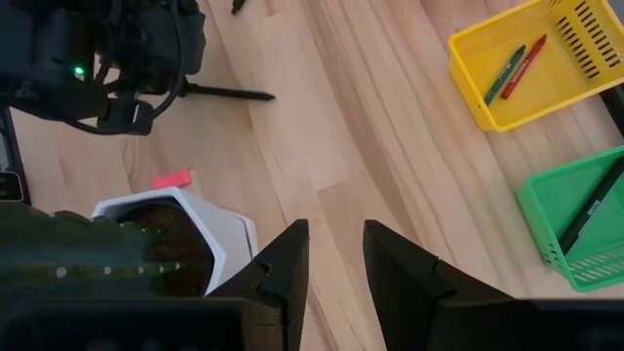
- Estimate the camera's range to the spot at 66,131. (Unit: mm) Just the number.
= 441
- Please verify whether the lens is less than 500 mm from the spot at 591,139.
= yes
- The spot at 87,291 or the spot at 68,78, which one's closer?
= spot at 87,291
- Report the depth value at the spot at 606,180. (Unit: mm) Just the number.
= 337
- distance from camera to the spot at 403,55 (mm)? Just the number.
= 392
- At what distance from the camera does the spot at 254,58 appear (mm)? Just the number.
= 418
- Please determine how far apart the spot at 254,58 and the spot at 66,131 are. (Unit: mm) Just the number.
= 286
